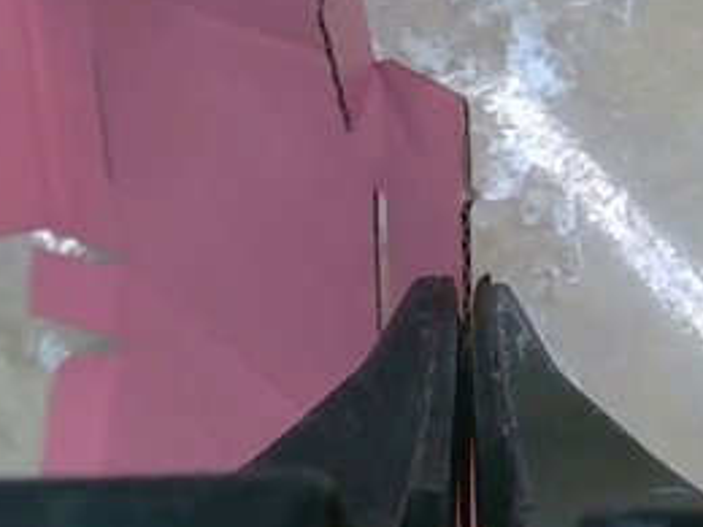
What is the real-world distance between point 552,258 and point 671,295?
1.53 inches

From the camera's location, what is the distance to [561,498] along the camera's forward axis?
75mm

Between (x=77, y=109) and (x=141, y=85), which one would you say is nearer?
(x=141, y=85)

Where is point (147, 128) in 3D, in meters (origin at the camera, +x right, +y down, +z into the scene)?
(-0.049, -0.033, 0.265)

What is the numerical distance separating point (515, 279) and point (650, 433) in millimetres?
63

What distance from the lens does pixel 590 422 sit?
9.3 cm

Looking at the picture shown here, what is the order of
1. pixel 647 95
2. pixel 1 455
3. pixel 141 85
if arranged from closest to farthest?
pixel 141 85 < pixel 647 95 < pixel 1 455

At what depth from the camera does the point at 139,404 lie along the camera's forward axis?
0.306m

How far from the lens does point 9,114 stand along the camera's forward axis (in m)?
0.293

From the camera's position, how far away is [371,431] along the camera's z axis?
92 mm

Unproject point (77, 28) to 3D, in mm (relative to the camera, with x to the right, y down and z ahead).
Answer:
(-69, -60, 273)

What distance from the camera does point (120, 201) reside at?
29.0cm

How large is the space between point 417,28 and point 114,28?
0.101 m

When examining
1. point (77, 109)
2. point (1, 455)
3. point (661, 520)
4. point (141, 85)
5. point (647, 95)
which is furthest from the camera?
point (1, 455)

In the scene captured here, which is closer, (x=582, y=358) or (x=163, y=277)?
(x=163, y=277)

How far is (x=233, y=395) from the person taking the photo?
0.829ft

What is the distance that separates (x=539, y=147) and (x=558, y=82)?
0.069ft

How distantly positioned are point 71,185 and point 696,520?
10.93 inches

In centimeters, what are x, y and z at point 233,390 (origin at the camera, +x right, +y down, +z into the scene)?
(-2.6, 2.9, 25.2)

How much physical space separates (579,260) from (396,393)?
0.768 feet

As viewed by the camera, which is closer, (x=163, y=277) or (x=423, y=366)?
(x=423, y=366)

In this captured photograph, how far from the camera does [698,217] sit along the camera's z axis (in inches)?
12.65

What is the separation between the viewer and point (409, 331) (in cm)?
11.9
